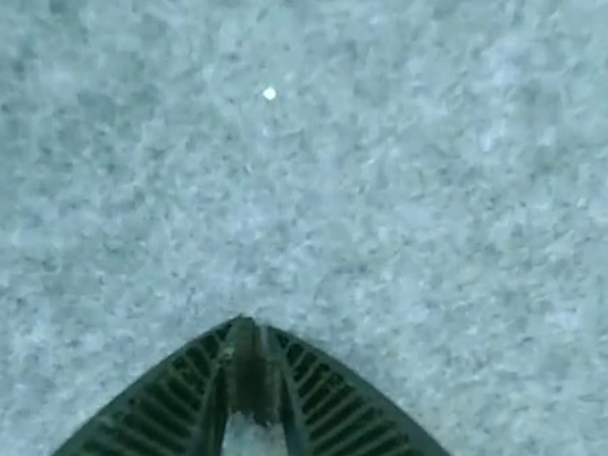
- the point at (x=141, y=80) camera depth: 13 centimeters
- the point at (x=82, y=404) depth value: 13 centimeters
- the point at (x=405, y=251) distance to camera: 13 centimeters
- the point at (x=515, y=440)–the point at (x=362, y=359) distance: 4 centimeters
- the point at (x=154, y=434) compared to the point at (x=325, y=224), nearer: the point at (x=154, y=434)
